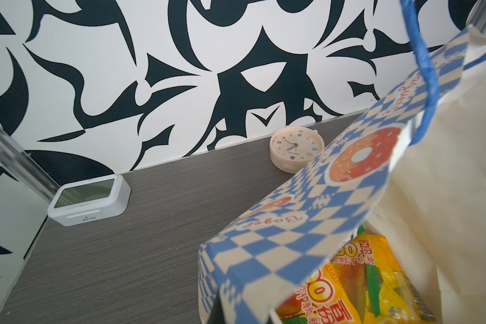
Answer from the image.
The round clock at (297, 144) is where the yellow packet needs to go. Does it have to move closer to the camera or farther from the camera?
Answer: farther
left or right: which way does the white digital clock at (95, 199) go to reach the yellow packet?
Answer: right
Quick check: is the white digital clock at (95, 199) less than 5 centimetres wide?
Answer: Nope
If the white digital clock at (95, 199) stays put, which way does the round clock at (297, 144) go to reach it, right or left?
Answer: left
